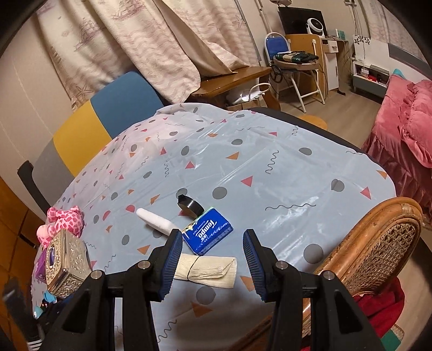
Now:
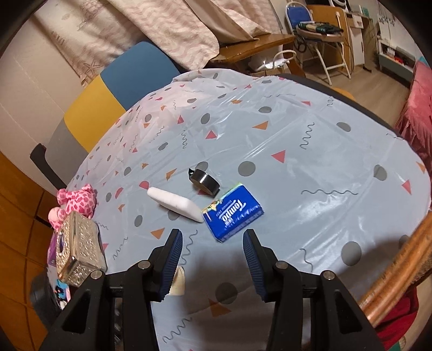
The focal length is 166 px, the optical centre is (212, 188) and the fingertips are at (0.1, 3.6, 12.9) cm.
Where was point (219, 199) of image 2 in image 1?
[195, 220]
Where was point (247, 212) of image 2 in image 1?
[219, 228]
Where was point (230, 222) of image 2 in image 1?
[205, 237]
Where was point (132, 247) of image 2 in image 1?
[120, 263]
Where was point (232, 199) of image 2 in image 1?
[206, 219]
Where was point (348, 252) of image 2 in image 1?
[310, 253]
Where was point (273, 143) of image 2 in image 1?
[243, 171]
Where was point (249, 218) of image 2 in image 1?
[221, 233]
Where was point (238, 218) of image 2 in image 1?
[211, 234]
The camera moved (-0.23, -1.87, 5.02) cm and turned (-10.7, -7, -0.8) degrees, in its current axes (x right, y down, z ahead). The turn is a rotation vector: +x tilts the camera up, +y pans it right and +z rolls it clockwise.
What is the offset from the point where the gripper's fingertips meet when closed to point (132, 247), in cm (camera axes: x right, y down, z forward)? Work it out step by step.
Same point in image 1: (120, 263)
Lens distortion: too large to triangulate
Depth by eye: about 29.9 cm
Right of the camera: about -16.3 cm
Down from the camera: about 12.1 cm
From the fingertips = (right, down, depth) - fingertips = (-16.3, 12.1, 29.9) - (0.1, 3.6, 12.9) = (-16.4, 8.5, 17.0) cm
Between the fingers? no
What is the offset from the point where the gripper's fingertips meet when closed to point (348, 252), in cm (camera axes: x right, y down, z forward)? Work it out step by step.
Same point in image 1: (310, 253)
Lens distortion: too large to triangulate
Depth by eye: about 14.0 cm
Right of the camera: about 16.6 cm
Down from the camera: about 7.8 cm
From the fingertips = (right, down, depth) - fingertips = (16.6, 7.8, 14.0) - (0.1, 3.6, 12.9) = (16.5, 4.2, 1.1) cm
Between the fingers? no
